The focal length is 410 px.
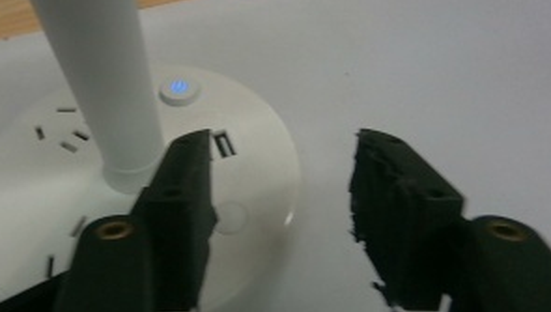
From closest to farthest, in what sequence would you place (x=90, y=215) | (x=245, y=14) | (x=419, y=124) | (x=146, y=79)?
(x=146, y=79) < (x=90, y=215) < (x=419, y=124) < (x=245, y=14)

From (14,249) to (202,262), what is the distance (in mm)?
74

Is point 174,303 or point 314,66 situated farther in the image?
point 314,66

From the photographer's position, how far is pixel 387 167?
87mm

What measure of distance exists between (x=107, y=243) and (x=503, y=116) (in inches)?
8.25

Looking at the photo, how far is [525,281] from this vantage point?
60 millimetres

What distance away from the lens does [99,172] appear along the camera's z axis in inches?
5.46

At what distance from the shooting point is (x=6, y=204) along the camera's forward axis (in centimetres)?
12.8

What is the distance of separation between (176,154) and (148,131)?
0.033 m

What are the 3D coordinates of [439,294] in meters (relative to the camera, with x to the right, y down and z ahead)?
(0.031, 0.027, 0.080)

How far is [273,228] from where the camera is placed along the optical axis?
0.134 meters

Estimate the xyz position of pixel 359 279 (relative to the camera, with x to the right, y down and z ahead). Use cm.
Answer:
(3.1, 4.6, 15.6)

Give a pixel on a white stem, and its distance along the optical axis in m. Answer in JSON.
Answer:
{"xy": [88, 38], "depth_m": 0.088}

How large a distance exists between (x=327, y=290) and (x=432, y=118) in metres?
0.108

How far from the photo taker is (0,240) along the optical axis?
0.121 meters

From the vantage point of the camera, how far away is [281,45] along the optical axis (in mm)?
237

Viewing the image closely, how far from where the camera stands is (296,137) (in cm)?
19.6

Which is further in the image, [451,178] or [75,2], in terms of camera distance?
[451,178]

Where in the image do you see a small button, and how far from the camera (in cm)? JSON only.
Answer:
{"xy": [178, 90], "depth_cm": 16.5}
